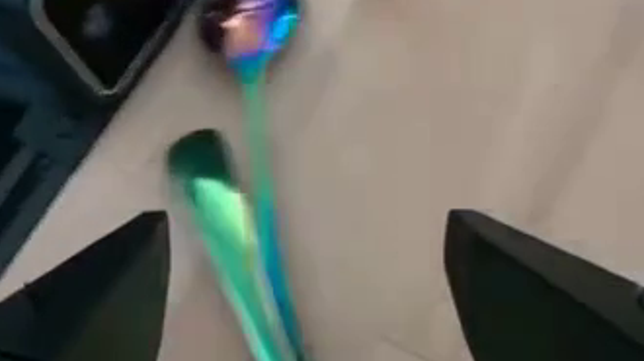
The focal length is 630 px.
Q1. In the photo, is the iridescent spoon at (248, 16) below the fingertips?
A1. No

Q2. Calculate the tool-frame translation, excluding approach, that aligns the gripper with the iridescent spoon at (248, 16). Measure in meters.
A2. Left: 0.010 m; up: 0.022 m

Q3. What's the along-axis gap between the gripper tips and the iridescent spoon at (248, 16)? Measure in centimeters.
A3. 8.2 cm

